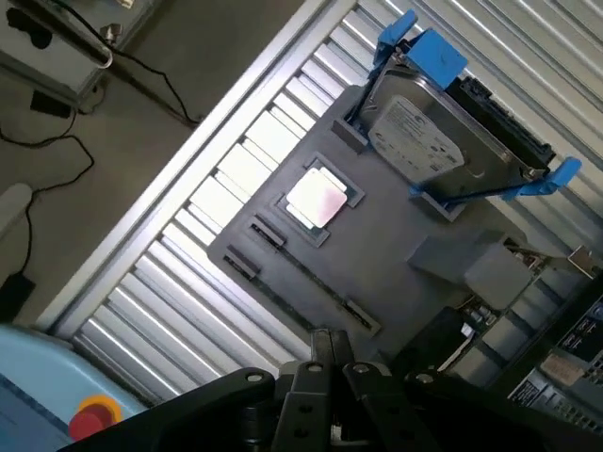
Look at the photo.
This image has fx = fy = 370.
Find the distance between the spot at (456, 372) and the camera. Reply in plain English. -> The depth is 34.7 centimeters.
How far apart are the thin dark strip seen at (306, 271) and the spot at (379, 171) in real space, point to point? Reply in plain English. -> Just about 11.1 centimeters.
What distance is there between the red button seen at (92, 414) and the square silver processor seen at (318, 198)? Reply in plain English. -> They're about 25.2 centimeters apart.
Distance between the spot at (200, 31) and the spot at (135, 282) please
Reply in plain English. -> Looks like 105.3 centimeters.
Work out how far the square silver processor seen at (318, 198) is from the camera's viewpoint. Reply in plain English. -> The depth is 32.1 centimeters.
closer to camera: the red button seen at (92, 414) or the spot at (154, 251)? Reply in plain English. -> The nearer one is the red button seen at (92, 414).
